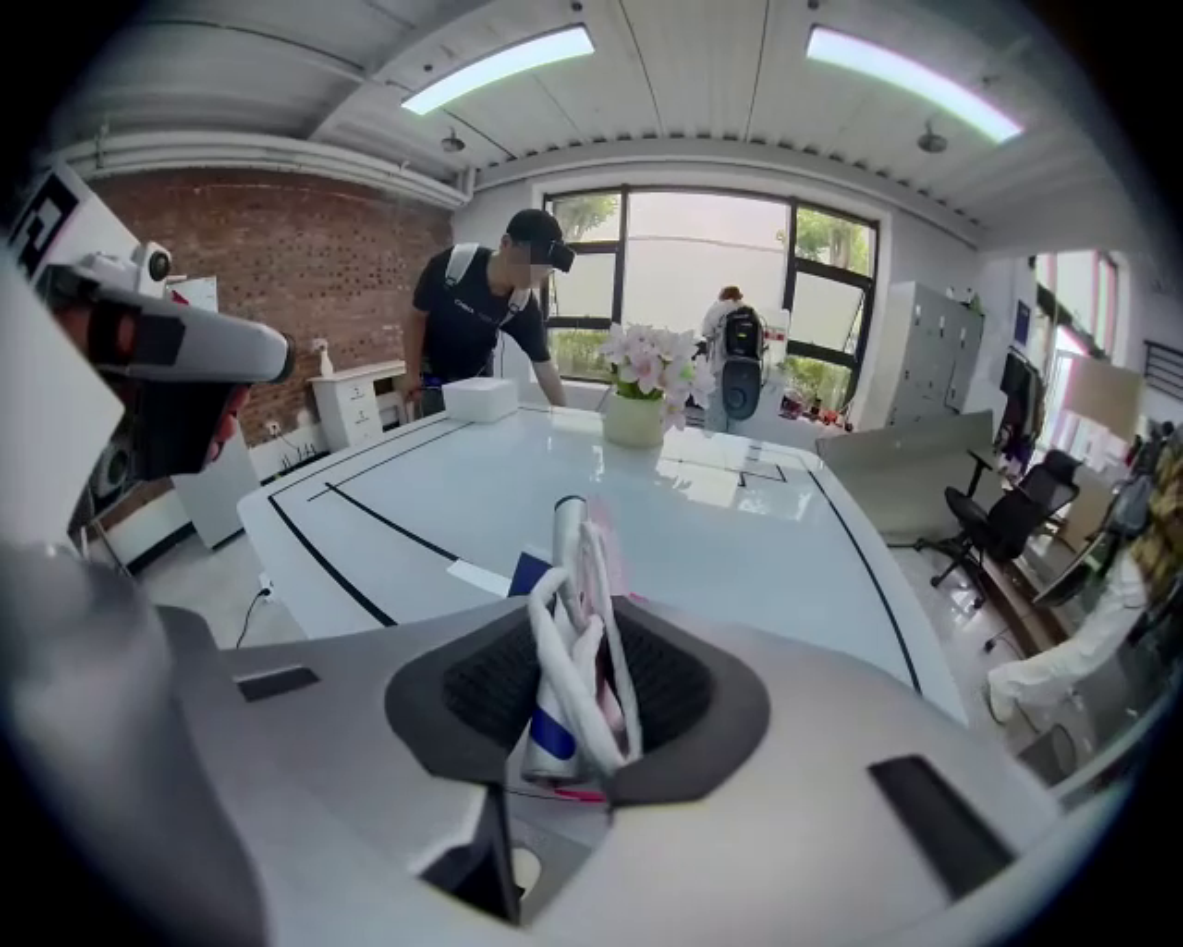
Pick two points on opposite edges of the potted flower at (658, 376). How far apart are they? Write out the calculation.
Physical size ≈ 17.8 cm
Opposite edges: (658, 330), (658, 442)
Size in the image = 442 − 330 = 112 px
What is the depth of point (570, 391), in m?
3.116
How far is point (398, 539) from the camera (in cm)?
23.6
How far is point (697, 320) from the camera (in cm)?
260.4
